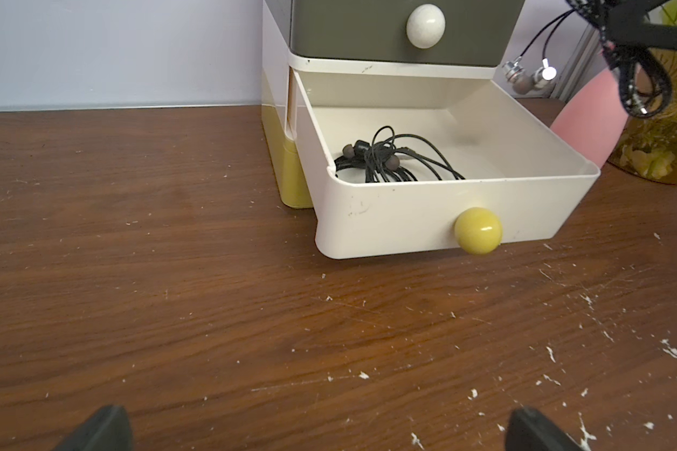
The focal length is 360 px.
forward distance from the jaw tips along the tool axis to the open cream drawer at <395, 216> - 139 mm.
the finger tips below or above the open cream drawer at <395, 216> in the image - Below.
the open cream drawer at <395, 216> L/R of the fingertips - Right.
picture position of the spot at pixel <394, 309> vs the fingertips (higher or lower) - Higher.
